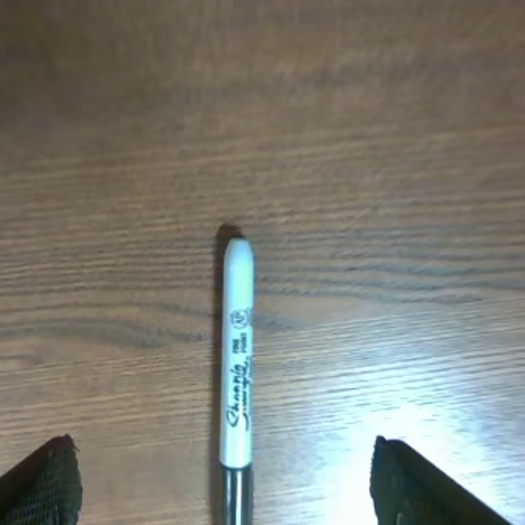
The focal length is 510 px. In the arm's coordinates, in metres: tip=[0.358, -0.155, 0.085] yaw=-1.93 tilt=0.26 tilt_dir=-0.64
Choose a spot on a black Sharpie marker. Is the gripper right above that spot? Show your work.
Black Sharpie marker: pixel (238, 266)
Going straight down, the gripper lands at: (210, 325)
Gap right in the picture ≈ 0.011 m
Gap up in the picture ≈ 0.023 m
Picture right, in the arm's axes = (cos(yaw), sin(yaw)) = (cos(-1.93), sin(-1.93)) = (-0.352, -0.936)
Picture up, in the arm's axes = (-sin(yaw), cos(yaw)) = (0.936, -0.352)
Move = gap right × picture right + gap up × picture up = 0.011 × (-0.352, -0.936) + 0.023 × (0.936, -0.352) = (0.018, -0.018) m
Target = tip + move = (0.358, -0.155) + (0.018, -0.018) = (0.376, -0.173) m
Distance to move = √(0.018² + (-0.018)²) = 0.025 m
Lined up (within 0.02 m)? 0.025 ≥ 0.02, so no
